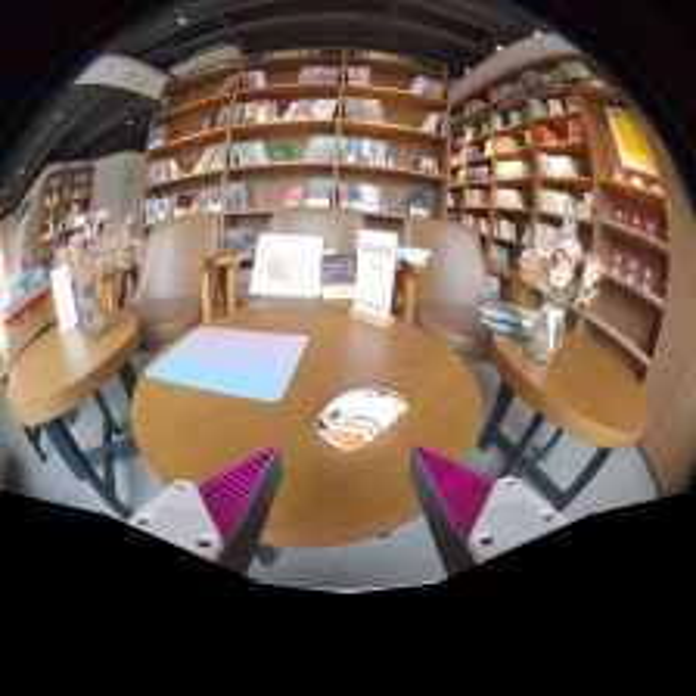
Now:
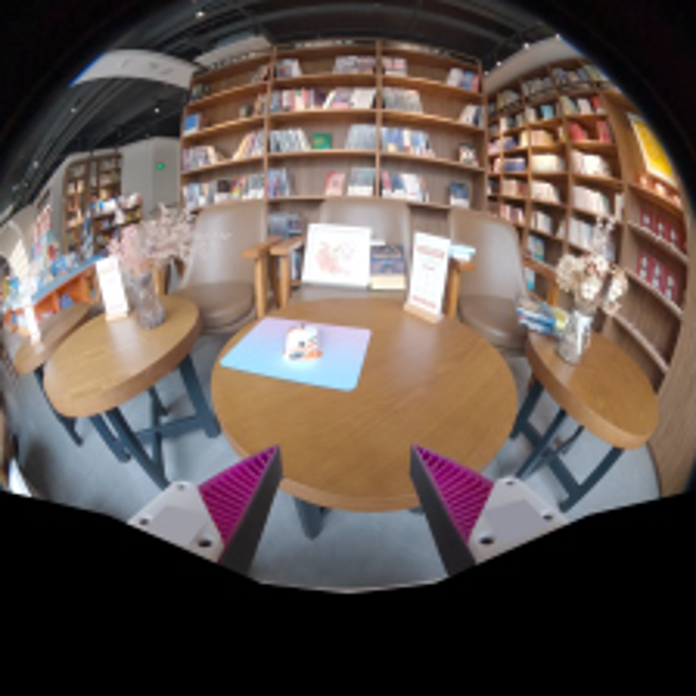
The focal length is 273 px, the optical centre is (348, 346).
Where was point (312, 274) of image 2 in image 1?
[261, 287]
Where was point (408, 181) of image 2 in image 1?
[366, 192]
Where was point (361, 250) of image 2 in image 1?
[312, 259]
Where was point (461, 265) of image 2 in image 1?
[415, 268]
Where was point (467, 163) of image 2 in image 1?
[427, 171]
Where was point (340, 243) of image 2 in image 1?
[290, 253]
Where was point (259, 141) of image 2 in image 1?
[219, 154]
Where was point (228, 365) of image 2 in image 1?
[152, 374]
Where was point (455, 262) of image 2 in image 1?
[408, 265]
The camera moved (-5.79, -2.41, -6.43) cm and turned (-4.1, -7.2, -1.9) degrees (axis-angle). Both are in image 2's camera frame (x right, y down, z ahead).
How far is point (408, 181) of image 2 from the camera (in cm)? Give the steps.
Match in image 1: (366, 192)
Lens distortion: too large to triangulate
Depth by eye: about 173.9 cm
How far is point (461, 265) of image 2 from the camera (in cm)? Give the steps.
Match in image 1: (415, 268)
Lens distortion: too large to triangulate
Depth by eye: about 86.3 cm
